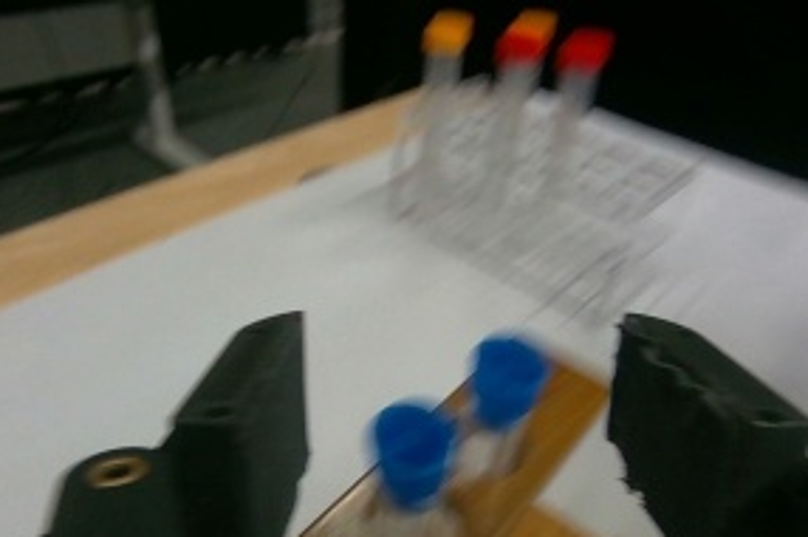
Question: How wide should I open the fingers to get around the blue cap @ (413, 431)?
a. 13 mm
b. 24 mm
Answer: a

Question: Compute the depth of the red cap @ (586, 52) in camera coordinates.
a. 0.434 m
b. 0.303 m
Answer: b

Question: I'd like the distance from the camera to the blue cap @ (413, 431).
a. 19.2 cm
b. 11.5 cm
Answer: b

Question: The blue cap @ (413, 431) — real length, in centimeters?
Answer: 2.0 cm.

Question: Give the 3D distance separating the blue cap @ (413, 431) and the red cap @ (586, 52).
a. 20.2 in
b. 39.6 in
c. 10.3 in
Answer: c

